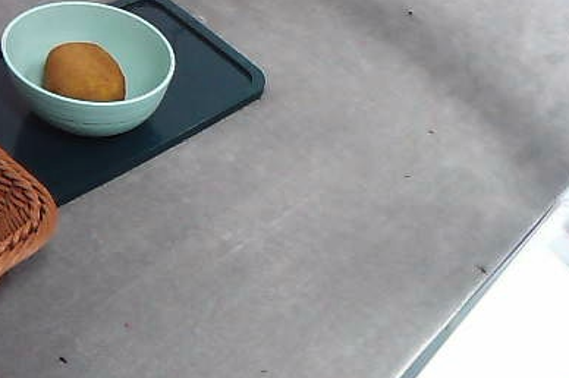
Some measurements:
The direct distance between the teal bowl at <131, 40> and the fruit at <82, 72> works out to 2.7 in.
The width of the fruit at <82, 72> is 2.1 in.
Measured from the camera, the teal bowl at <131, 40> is 21.1 in away.
